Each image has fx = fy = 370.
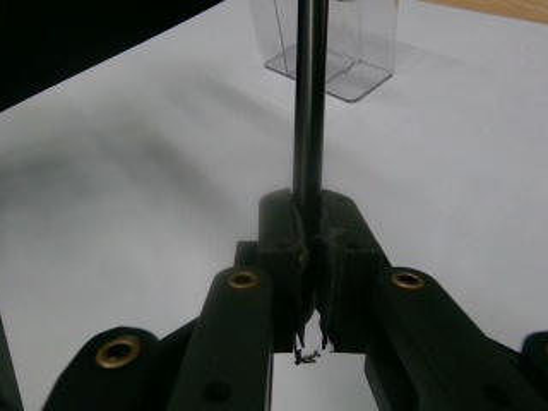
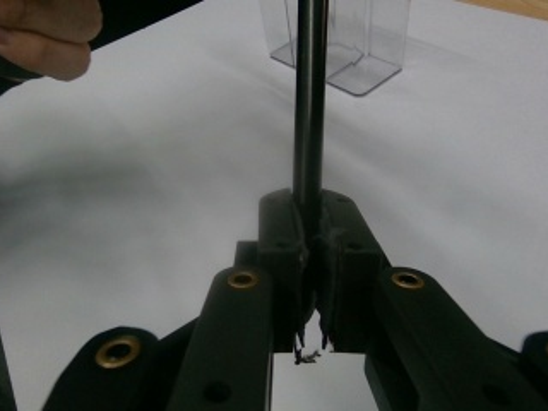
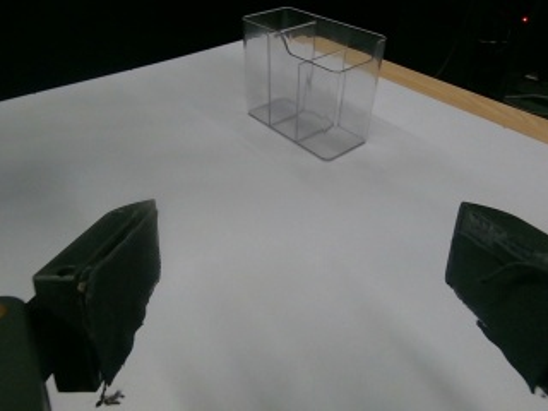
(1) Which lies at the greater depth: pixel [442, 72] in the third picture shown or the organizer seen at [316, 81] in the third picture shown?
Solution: pixel [442, 72] in the third picture shown
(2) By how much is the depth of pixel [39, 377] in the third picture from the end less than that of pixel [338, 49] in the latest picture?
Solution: 13.1 cm
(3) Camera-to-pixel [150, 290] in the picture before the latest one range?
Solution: 22.9 cm
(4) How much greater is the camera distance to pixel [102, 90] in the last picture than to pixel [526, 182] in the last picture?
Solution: 13.8 cm
